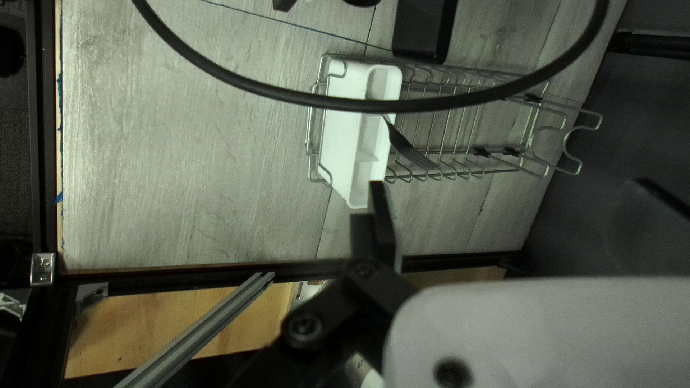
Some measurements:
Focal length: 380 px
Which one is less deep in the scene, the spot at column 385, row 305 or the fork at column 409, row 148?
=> The nearer one is the spot at column 385, row 305.
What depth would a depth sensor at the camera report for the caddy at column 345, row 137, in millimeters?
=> It's 420 millimetres away.
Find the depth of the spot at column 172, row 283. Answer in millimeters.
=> 472 millimetres or so.
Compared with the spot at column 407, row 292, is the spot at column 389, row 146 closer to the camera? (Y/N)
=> N
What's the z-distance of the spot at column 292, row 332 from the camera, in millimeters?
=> I'd estimate 96 millimetres.
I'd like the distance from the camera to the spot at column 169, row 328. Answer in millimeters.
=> That's 517 millimetres.
